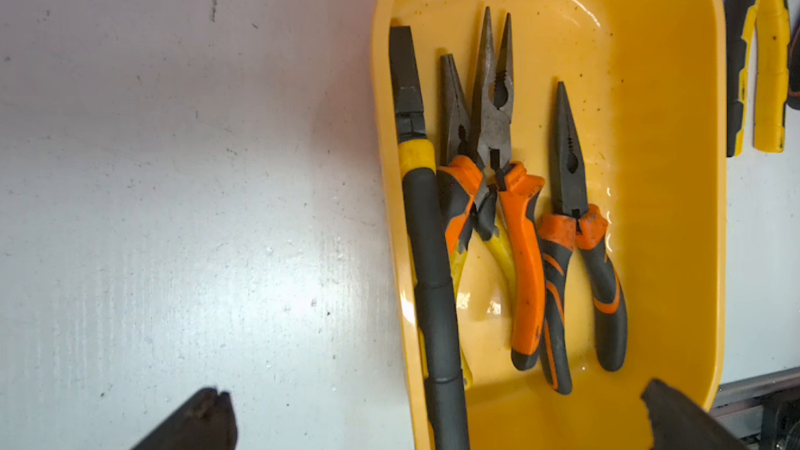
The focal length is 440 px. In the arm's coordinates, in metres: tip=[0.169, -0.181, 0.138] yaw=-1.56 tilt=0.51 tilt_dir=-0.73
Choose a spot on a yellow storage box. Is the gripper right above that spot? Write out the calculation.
Yellow storage box: at (658, 121)
Spot straight below the gripper: (340, 251)
Error right in the picture ≈ 0.164 m
Error up in the picture ≈ 0.059 m
Picture right, in the arm's axes = (cos(yaw), sin(yaw)) = (cos(-1.56), sin(-1.56)) = (0.011, -1.000)
Picture up, in the arm's axes = (-sin(yaw), cos(yaw)) = (1.000, 0.011)
Move = error right × picture right + error up × picture up = 0.164 × (0.011, -1.000) + 0.059 × (1.000, 0.011) = (0.061, -0.163) m
Target = tip + move = (0.169, -0.181) + (0.061, -0.163) = (0.230, -0.344) m
Distance to move = √(0.061² + (-0.163)²) = 0.174 m
Lined up (within 0.02 m)? 0.174 ≥ 0.02, so no
